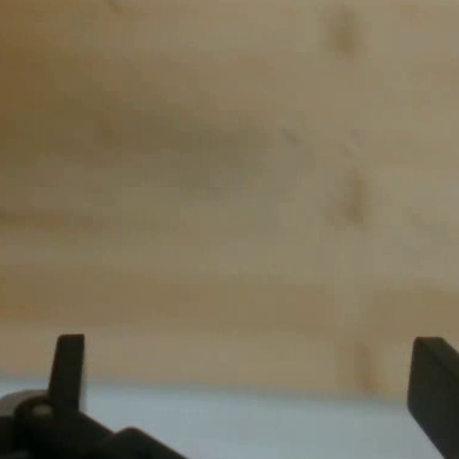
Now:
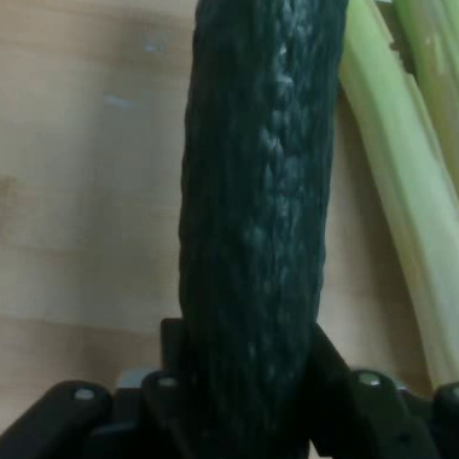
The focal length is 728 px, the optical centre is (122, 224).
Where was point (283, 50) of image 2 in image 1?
out of view
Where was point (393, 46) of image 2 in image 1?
out of view
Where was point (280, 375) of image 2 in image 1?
out of view
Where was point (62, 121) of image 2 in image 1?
out of view
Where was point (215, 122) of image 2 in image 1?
out of view
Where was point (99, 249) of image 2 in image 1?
out of view
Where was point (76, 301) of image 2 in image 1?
out of view
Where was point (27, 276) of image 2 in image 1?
out of view
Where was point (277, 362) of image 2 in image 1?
out of view
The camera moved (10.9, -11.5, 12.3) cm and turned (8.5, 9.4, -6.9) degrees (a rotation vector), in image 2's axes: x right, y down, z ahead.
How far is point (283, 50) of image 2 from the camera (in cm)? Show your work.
In image 1: out of view, so can't triangulate
Estimated depth ≈ 13.8 cm
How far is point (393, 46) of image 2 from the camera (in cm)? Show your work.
In image 1: out of view, so can't triangulate
Estimated depth ≈ 25.8 cm
